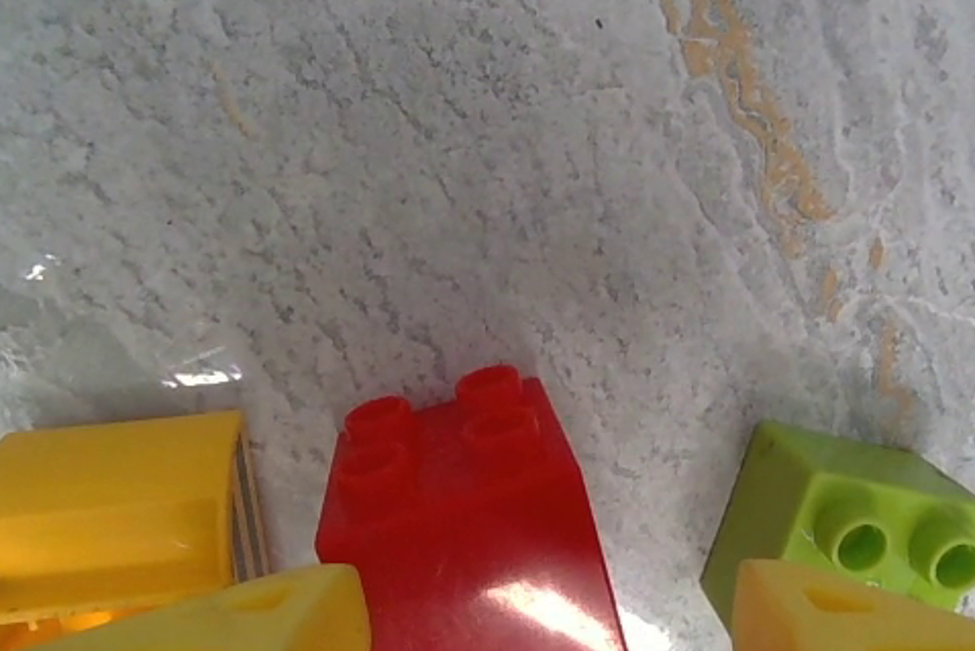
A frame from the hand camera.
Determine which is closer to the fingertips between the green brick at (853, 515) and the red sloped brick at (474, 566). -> It's the red sloped brick that's closer.
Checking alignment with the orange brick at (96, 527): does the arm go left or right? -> left
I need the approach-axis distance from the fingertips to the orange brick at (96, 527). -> Around 8 millimetres forward.
